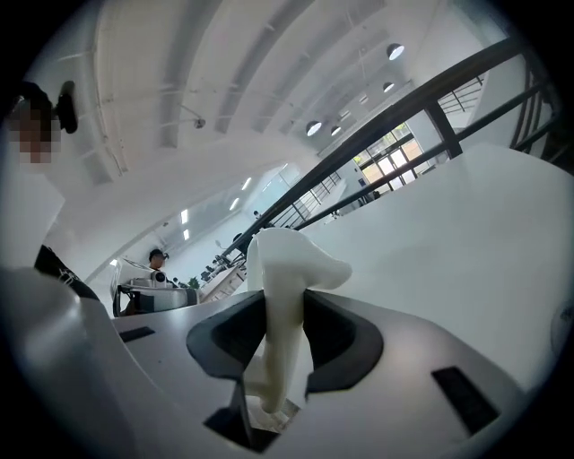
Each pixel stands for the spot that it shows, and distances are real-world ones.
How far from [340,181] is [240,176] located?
202.78 inches

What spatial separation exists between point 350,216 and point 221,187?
133.40 inches

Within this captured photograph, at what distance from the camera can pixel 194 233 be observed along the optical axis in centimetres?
526.3

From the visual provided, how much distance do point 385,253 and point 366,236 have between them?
11.5 centimetres

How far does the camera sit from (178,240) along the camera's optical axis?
16.318ft

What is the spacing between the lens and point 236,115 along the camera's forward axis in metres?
2.99

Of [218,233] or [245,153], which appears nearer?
[245,153]

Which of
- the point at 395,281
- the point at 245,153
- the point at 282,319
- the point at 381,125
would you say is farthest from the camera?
the point at 245,153

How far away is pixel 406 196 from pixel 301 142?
689.3 cm

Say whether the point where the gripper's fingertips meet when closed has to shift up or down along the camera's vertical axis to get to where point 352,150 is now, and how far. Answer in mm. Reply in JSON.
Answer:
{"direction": "up", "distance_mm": 403}

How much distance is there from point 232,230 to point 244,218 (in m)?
0.83

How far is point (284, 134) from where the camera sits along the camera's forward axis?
203.83 inches

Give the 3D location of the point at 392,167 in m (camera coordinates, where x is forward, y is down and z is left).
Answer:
(5.507, -3.032, -5.265)

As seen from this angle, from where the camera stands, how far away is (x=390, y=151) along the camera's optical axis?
17.202 ft

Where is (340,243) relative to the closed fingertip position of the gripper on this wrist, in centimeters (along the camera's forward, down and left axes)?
(35.4, 0.4, -19.3)

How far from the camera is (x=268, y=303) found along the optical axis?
96mm

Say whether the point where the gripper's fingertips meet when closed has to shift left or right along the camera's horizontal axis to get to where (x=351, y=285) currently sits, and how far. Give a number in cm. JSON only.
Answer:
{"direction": "right", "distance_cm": 14.4}

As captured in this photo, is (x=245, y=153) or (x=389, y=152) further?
(x=389, y=152)

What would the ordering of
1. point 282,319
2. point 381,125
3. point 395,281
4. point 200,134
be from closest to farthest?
point 282,319, point 395,281, point 381,125, point 200,134

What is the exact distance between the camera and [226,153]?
10.880 feet

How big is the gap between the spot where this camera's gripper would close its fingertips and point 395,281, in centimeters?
21.8

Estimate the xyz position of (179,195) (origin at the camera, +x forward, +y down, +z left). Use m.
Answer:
(2.458, -0.684, 2.355)

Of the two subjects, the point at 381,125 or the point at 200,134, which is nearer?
the point at 381,125

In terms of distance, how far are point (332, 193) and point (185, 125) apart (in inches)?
227.69

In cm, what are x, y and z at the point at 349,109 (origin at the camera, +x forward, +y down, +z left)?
(450.0, -512.6, -267.6)

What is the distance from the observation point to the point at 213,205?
5.31 m

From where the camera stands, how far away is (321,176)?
686 mm
